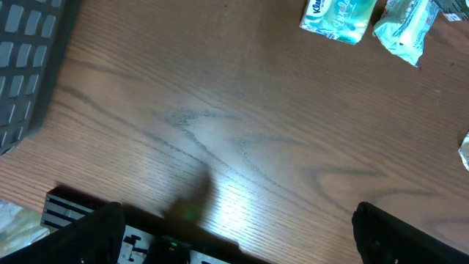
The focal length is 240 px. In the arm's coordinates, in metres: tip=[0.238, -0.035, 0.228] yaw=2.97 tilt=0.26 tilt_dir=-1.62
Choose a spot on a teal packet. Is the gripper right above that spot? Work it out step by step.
Teal packet: at (403, 26)
Going straight down, the gripper lands at: (240, 123)
Error right in the picture ≈ 0.176 m
Error up in the picture ≈ 0.119 m
Picture right, in the arm's axes = (cos(yaw), sin(yaw)) = (cos(2.97), sin(2.97)) = (-0.985, 0.171)
Picture up, in the arm's axes = (-sin(yaw), cos(yaw)) = (-0.171, -0.985)
Move = error right × picture right + error up × picture up = 0.176 × (-0.985, 0.171) + 0.119 × (-0.171, -0.985) = (-0.194, -0.087) m
New position = tip + move = (0.238, -0.035) + (-0.194, -0.087) = (0.044, -0.122) m
Length of the move = √((-0.194)² + (-0.087)²) = 0.213 m
Lined up (within 0.02 m)? 0.213 ≥ 0.02, so no
